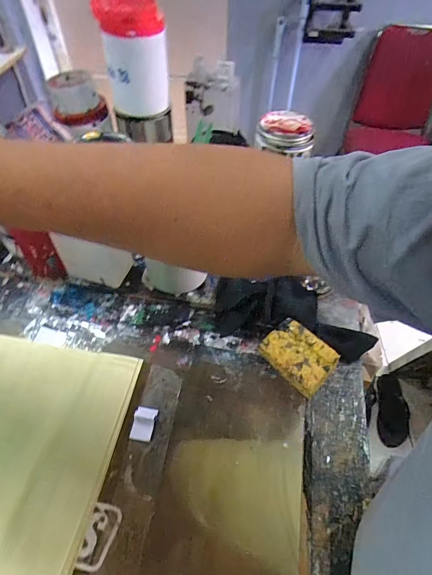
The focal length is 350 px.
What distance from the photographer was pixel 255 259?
26.5cm

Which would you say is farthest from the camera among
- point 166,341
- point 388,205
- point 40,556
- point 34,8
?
point 34,8

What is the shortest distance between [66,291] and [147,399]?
242mm

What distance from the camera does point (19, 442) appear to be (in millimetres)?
420

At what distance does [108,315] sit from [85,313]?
3.6 centimetres

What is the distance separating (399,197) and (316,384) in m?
0.30

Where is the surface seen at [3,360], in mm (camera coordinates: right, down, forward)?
(-298, 103, 489)

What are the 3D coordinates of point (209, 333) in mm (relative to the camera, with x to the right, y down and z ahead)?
(-10, 70, 536)

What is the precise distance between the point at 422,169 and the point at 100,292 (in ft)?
1.62

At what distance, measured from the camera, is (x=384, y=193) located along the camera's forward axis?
22.0 cm

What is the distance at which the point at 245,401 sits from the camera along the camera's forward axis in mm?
473

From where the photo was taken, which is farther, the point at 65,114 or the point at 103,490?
the point at 65,114

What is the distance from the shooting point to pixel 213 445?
43.7cm

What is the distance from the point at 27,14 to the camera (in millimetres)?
1563

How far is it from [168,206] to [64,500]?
0.35 metres

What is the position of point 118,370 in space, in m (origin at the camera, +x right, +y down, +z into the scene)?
(-0.136, 0.114, 0.483)

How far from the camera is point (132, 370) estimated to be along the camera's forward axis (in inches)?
19.11

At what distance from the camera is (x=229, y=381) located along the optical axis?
0.49 metres

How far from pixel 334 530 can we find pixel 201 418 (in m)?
0.19

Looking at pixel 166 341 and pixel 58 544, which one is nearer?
pixel 58 544

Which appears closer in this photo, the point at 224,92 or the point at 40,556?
the point at 40,556

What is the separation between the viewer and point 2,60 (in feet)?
4.67

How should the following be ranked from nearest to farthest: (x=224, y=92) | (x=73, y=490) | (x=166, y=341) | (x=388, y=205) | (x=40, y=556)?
(x=388, y=205), (x=40, y=556), (x=73, y=490), (x=166, y=341), (x=224, y=92)
